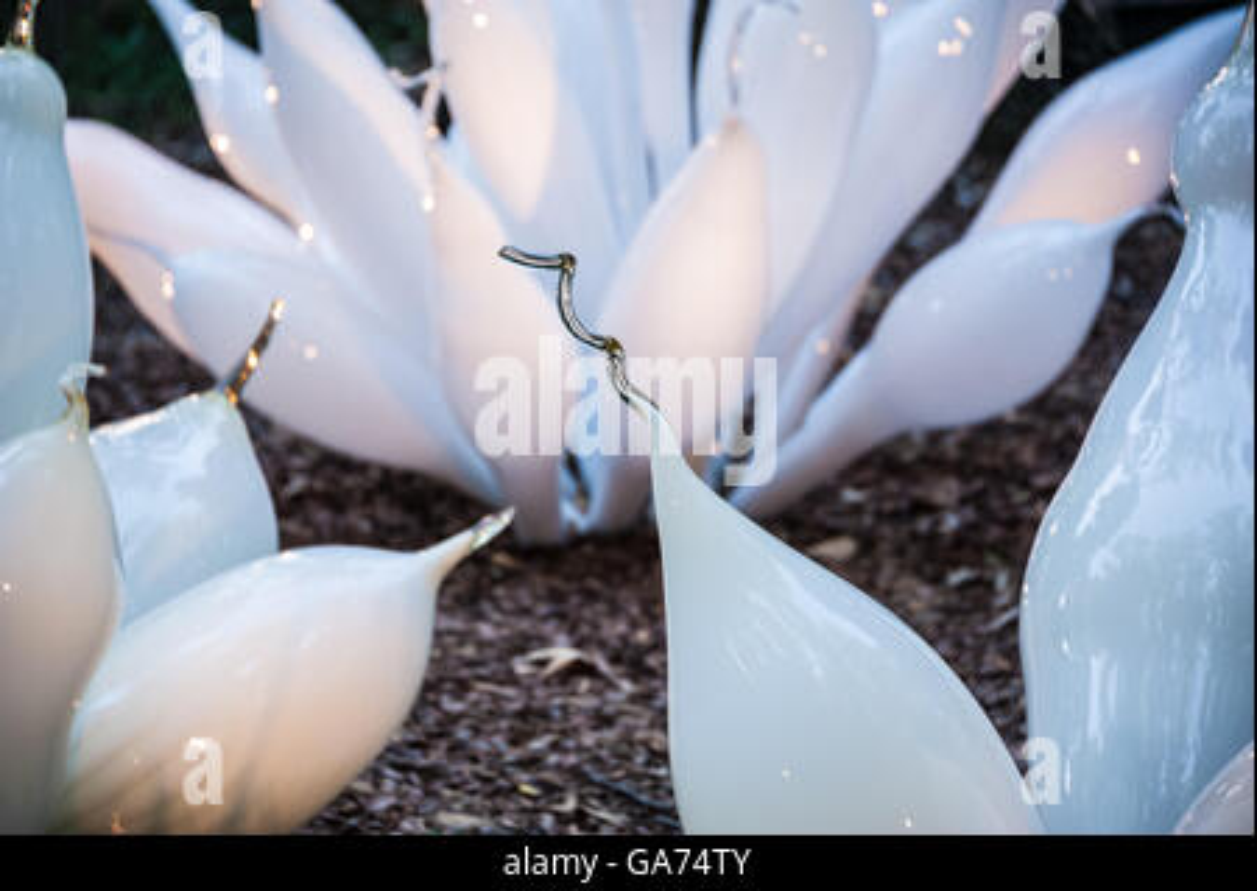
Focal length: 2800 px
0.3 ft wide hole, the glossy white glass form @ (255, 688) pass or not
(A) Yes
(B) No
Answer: B
